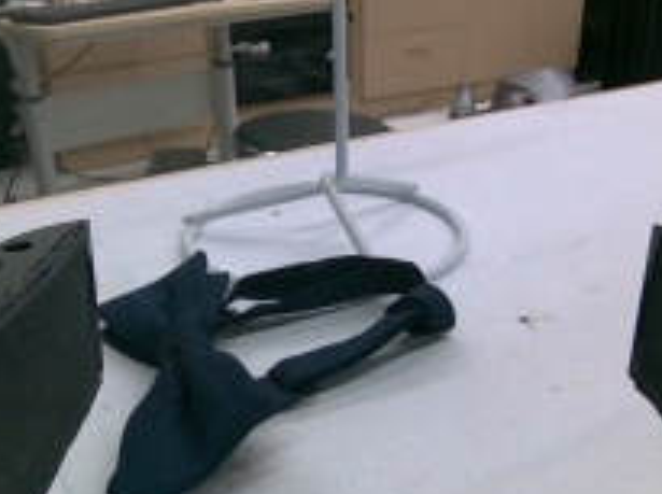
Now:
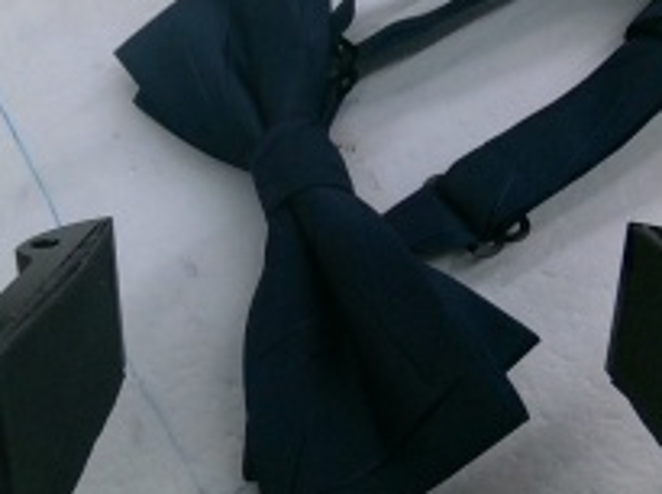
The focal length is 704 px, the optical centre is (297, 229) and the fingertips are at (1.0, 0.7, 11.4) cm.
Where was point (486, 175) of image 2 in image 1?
[294, 363]
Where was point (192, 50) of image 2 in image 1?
[141, 301]
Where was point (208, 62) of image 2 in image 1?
[149, 306]
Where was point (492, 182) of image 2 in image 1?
[297, 365]
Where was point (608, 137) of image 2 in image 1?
[364, 348]
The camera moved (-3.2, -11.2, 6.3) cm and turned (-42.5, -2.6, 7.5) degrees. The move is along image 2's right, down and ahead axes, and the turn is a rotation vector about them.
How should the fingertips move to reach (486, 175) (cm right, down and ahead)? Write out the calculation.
Same point in image 1: (294, 363)
Lens distortion: small
Corrected for the turn = (294, 363) rotated by (42.5, 2.6, -7.5) degrees = (310, -208)
Shift in y = -208 - 175 = -383 px
Pixels from centre = -208 - 229 = -437 px
Depth = (focal length * move down - pixels from centre * move ahead) / shift = (704 * (-11.2) - (-437) * 6.3) / (-383) = (-7884.8 - (-2753.1)) / (-383) = -5131.7 / (-383) = 13.4 cm
Right of the camera = (x - centre x) * depth / focal length = (486 - 297) * 13.4 / 704 = 3.6 cm
Down from the camera = (y - centre y) * depth / focal length = (175 - 229) * 13.4 / 704 = -1.0 cm
From the fingertips = (right, down, depth) - fingertips = (3.6, -1.0, 13.4) - (1.0, 0.7, 11.4) = (2.6, -1.7, 2.0) cm
Between the fingers? no
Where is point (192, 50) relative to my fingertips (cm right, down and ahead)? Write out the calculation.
Same point in image 1: (141, 301)
Lens distortion: small
Corrected for the turn = (141, 301) rotated by (42.5, 2.6, -7.5) degrees = (117, -265)
Shift in y = -265 - 50 = -315 px
Pixels from centre = -265 - 229 = -494 px
Depth = (focal length * move down - pixels from centre * move ahead) / shift = (704 * (-11.2) - (-494) * 6.3) / (-315) = (-7884.8 - (-3112.2)) / (-315) = -4772.6 / (-315) = 15.2 cm
Right of the camera = (x - centre x) * depth / focal length = (192 - 297) * 15.2 / 704 = -2.3 cm
Down from the camera = (y - centre y) * depth / focal length = (50 - 229) * 15.2 / 704 = -3.9 cm
From the fingertips = (right, down, depth) - fingertips = (-2.3, -3.9, 15.2) - (1.0, 0.7, 11.4) = (-3.3, -4.6, 3.8) cm
Between the fingers? no
